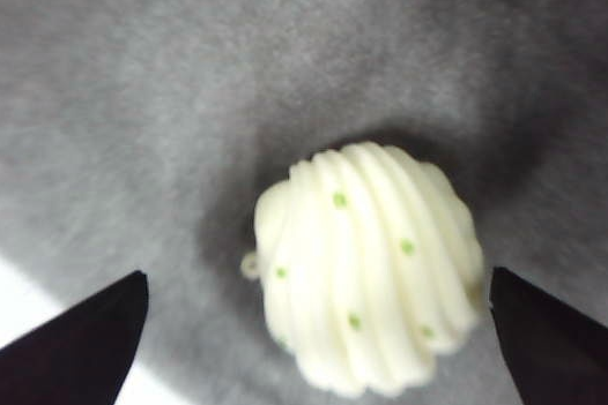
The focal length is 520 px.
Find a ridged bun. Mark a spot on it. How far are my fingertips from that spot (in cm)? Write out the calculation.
Where the fingertips would meet: at (323, 287), depth ≈ 12.3 cm
Ridged bun: at (368, 262), depth ≈ 10.5 cm
Ahead = object depth - fingertip depth = 10.5 - 12.3 = -1.8 cm
Right of the fingertips ≈ 0.9 cm
Down from the fingertips ≈ -0.9 cm
Distance = sqrt(ahead^2 + right^2 + down^2) = sqrt((-1.8)^2 + 0.9^2 + (-0.9)^2) = 2.2 cm
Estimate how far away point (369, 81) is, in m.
0.130
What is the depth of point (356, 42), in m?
0.129
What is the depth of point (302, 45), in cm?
12.9
